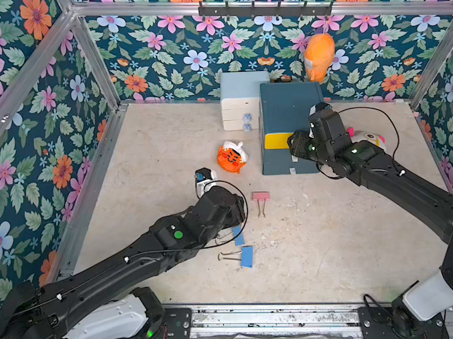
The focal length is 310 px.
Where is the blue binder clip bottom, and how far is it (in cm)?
(247, 258), 85.0 cm
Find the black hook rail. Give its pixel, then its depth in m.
(226, 11), 0.939 m
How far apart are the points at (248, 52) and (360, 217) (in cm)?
65.1
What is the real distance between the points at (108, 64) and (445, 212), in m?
1.10
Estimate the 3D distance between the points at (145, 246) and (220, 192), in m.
0.17
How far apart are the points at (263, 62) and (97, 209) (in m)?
0.73
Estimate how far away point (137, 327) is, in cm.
62.3
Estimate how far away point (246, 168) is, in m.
1.03
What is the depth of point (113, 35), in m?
1.04
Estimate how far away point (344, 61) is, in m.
1.14
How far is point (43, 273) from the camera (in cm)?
85.5
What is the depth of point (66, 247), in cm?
92.2
